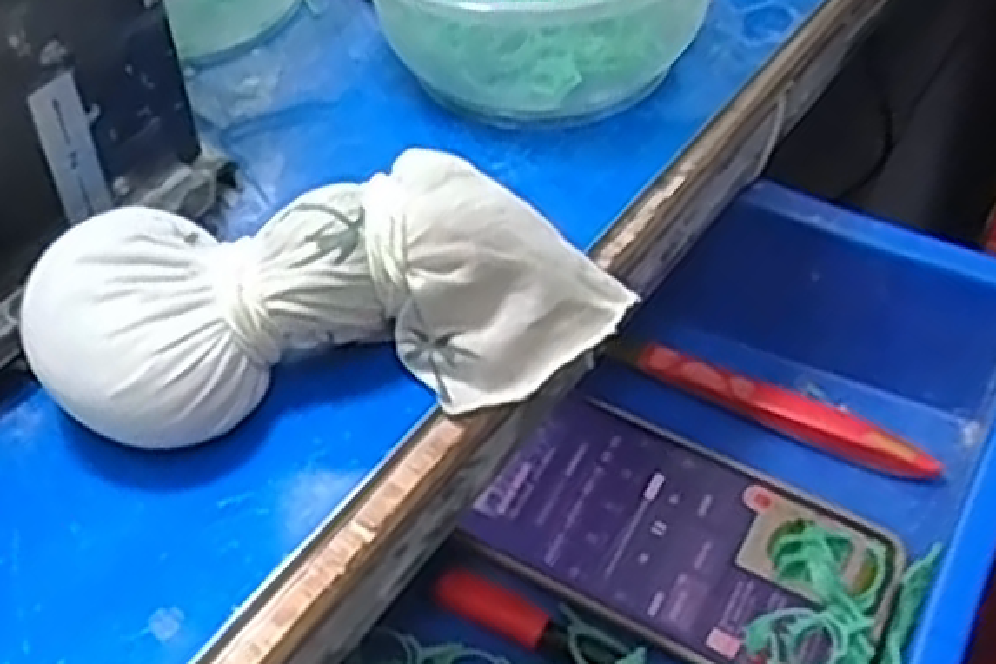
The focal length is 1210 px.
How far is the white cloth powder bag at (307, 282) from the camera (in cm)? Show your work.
Endpoints: (29, 366), (582, 251)
Actual size ≈ 14.5 cm
Size in pixels = sqrt((582 - 29)^2 + (366 - 251)^2) = 565 px
Depth = focal length * actual size / size in pixels = 1210 * 14.5 / 565 = 31.1 cm
